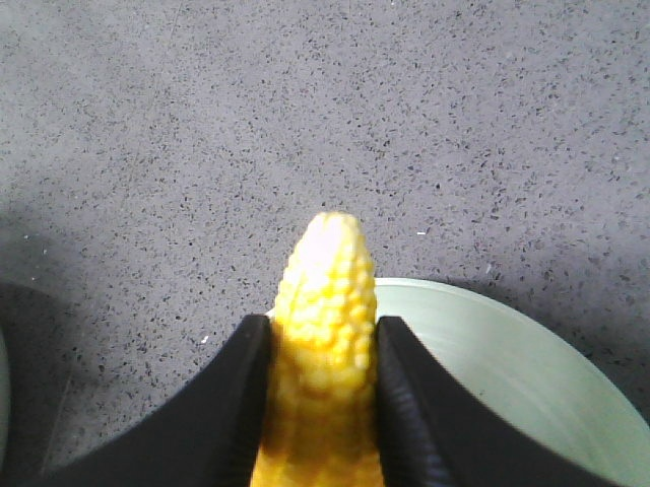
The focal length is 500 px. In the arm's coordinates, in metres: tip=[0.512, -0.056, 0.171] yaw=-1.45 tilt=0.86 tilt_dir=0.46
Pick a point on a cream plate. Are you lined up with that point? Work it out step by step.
Cream plate: pixel (533, 379)
Where the gripper would land if it went straight down: (325, 355)
Offset right in the image: about 0.048 m
Offset up in the image: about 0.004 m
Image right, in the arm's axes = (cos(yaw), sin(yaw)) = (cos(-1.45), sin(-1.45)) = (0.121, -0.993)
Image up, in the arm's axes = (-sin(yaw), cos(yaw)) = (0.993, 0.121)
Move = offset right * image right + offset up * image up = 0.048 * (0.121, -0.993) + 0.004 * (0.993, 0.121) = (0.010, -0.047) m
New position = tip + move = (0.512, -0.056) + (0.010, -0.047) = (0.522, -0.103) m
Length of the move = sqrt(0.010^2 + (-0.047)^2) = 0.048 m
Lined up (within 0.02 m)? 0.048 >= 0.02, so no
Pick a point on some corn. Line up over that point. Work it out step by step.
Corn: pixel (319, 435)
Where the gripper would land if it went straight down: (325, 355)
Offset right in the image: about 0.002 m
Offset up in the image: about -0.018 m
Image right, in the arm's axes = (cos(yaw), sin(yaw)) = (cos(-1.45), sin(-1.45)) = (0.121, -0.993)
Image up, in the arm's axes = (-sin(yaw), cos(yaw)) = (0.993, 0.121)
Move = offset right * image right + offset up * image up = 0.002 * (0.121, -0.993) + (-0.018) * (0.993, 0.121) = (-0.018, -0.004) m
New position = tip + move = (0.512, -0.056) + (-0.018, -0.004) = (0.494, -0.060) m
Length of the move = sqrt((-0.018)^2 + (-0.004)^2) = 0.018 m
Lined up already (within 0.02 m)? 0.018 < 0.02, so yes
